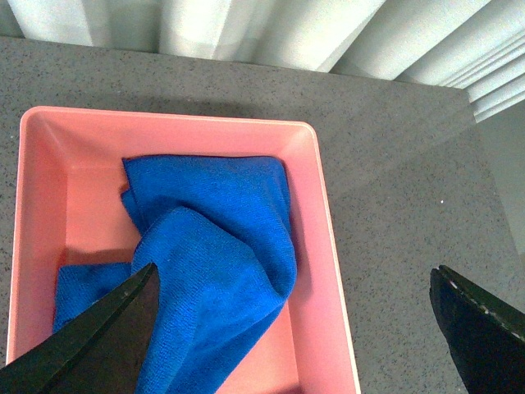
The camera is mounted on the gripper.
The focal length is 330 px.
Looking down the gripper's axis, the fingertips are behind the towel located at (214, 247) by 15.2 cm.
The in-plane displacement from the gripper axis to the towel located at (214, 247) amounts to 5.1 cm to the left and 10.9 cm down.
